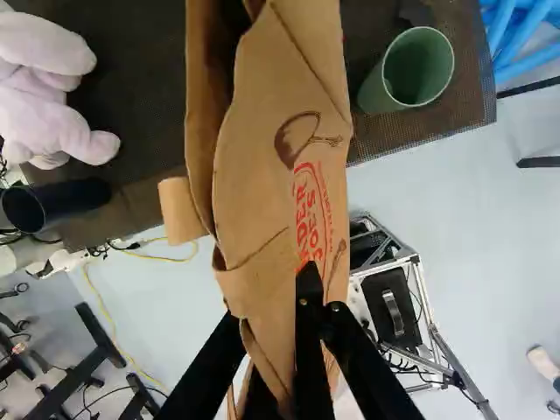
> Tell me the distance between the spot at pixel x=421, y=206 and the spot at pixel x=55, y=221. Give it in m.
1.347m
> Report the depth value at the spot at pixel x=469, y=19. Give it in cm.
36.5cm
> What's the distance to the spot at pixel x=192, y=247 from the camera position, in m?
1.261m
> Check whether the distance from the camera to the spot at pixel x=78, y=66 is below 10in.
no
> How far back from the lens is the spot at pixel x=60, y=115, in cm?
37.7cm
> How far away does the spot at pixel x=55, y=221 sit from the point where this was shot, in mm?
389mm
